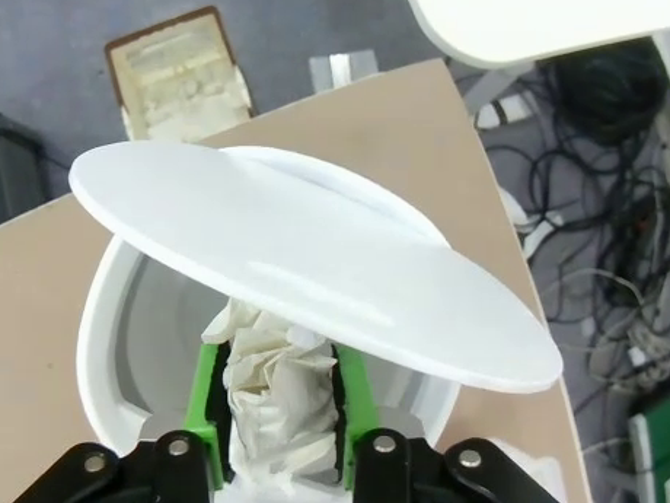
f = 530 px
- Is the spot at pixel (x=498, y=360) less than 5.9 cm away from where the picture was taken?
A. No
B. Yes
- A
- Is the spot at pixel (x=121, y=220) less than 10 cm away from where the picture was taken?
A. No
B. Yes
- B
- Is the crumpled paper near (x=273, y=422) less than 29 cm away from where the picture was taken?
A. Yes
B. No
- A
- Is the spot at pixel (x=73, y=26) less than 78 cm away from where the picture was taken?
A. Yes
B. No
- B
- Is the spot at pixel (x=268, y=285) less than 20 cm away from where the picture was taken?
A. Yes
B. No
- A
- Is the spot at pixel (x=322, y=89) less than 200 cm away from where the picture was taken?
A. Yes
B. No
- A
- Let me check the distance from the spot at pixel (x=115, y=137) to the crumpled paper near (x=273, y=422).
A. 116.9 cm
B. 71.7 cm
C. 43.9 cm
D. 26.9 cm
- A
